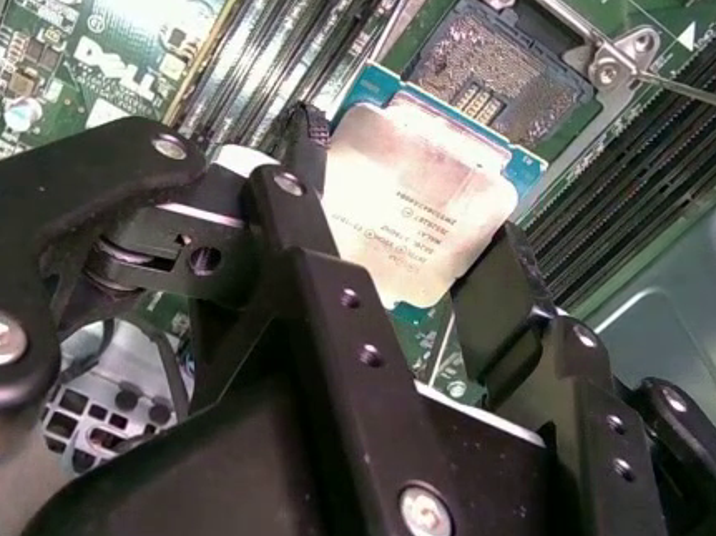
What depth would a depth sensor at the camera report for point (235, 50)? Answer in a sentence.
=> In this image, the depth of point (235, 50) is roughly 20cm.
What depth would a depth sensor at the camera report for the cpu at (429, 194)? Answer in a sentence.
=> In this image, the depth of the cpu at (429, 194) is roughly 15cm.
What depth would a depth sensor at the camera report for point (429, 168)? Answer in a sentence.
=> In this image, the depth of point (429, 168) is roughly 14cm.
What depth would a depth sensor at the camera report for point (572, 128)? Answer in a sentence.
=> In this image, the depth of point (572, 128) is roughly 21cm.
